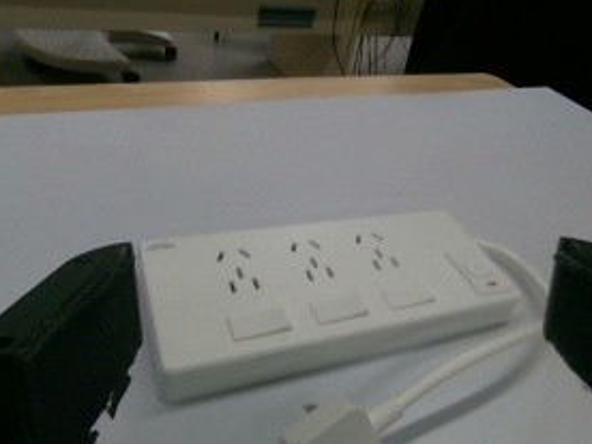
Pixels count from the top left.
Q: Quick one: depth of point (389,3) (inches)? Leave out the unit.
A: 67.6
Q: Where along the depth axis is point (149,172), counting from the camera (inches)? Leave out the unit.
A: 13.8
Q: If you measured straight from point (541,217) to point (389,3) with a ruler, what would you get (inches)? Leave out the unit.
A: 60.7
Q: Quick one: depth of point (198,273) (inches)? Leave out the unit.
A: 9.7
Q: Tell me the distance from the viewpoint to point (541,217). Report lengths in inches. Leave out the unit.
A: 15.9
